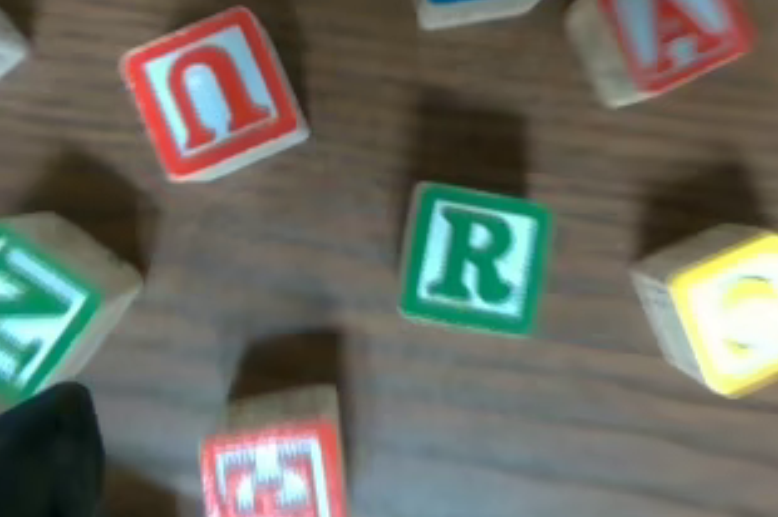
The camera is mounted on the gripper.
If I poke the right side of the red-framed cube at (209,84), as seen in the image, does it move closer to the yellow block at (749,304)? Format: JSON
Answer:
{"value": "no"}
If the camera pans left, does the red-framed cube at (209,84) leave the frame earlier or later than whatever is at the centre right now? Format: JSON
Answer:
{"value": "later"}
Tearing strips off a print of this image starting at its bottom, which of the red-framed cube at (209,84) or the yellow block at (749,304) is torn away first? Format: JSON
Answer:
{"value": "the yellow block"}
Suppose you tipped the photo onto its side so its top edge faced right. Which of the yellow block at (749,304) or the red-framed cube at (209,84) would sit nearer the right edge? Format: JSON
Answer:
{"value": "the red-framed cube"}
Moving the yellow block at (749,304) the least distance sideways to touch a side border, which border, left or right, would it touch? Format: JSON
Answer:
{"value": "right"}
